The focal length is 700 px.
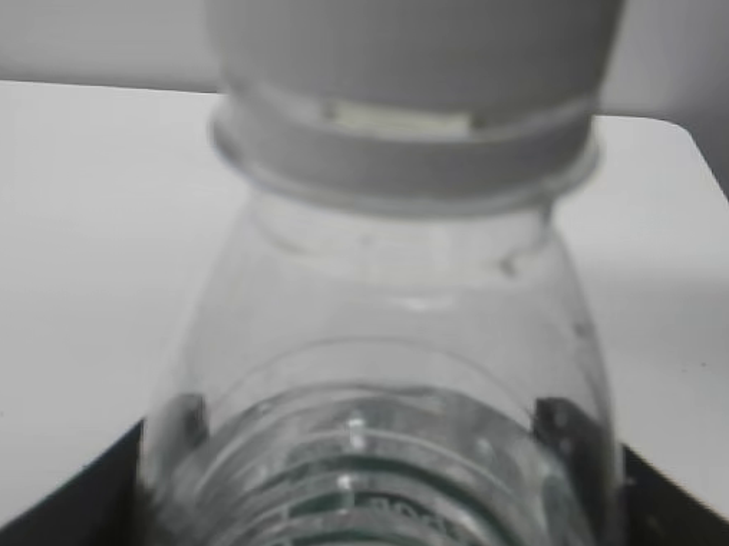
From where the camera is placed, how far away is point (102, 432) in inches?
9.24

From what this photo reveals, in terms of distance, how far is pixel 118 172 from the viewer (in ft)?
1.370

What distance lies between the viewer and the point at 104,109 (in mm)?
508

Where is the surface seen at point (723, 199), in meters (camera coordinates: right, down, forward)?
(0.193, -0.039, 0.382)

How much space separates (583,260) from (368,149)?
169 millimetres

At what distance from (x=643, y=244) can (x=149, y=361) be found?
230 mm

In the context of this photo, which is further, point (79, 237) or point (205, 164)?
point (205, 164)

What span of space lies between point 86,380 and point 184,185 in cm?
17.4

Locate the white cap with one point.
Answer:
[412,25]

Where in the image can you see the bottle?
(383, 412)

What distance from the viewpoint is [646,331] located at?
0.276m

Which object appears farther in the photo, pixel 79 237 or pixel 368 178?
pixel 368 178

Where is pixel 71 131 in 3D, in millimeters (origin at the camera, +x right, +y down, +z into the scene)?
(-195, -95, 469)

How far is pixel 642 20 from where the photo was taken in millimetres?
454

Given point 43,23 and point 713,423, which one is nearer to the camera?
point 713,423

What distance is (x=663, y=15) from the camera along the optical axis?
450 millimetres

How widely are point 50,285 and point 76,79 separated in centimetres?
31.8

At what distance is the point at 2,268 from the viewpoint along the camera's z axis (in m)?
0.322

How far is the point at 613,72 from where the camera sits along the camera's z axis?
1.562 ft
